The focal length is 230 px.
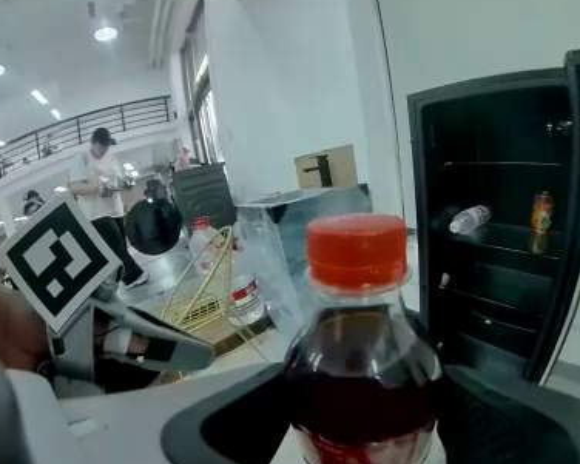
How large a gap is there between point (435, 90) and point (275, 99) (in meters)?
1.37

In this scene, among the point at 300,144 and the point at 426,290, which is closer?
the point at 426,290

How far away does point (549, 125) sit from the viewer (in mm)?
240

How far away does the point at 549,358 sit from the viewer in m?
0.22

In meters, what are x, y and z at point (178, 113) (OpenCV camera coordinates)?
(-2.346, -2.358, 4.592)

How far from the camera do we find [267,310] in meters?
1.41

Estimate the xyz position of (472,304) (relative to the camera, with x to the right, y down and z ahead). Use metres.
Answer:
(0.661, 0.269, 0.661)

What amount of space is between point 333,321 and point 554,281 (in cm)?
44.0

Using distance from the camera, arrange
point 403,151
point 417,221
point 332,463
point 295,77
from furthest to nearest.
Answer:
point 295,77
point 403,151
point 417,221
point 332,463

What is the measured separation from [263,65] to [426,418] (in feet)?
6.53

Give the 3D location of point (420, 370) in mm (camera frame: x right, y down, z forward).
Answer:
(48, 55, 73)

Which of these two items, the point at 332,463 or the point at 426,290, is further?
the point at 426,290

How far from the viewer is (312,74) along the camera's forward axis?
1.18m

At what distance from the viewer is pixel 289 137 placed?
5.014ft

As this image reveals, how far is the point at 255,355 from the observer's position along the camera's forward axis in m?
1.24

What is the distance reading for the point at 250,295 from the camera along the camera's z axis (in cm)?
136.3

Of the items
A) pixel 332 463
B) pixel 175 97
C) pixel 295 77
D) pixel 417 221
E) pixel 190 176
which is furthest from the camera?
pixel 175 97

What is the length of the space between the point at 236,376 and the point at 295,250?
82.2cm

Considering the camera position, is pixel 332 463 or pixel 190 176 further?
pixel 190 176

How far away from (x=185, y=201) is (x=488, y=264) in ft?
6.88

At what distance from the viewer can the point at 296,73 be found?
128.5cm

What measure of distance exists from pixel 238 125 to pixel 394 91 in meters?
1.56

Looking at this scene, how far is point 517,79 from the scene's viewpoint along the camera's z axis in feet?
0.79
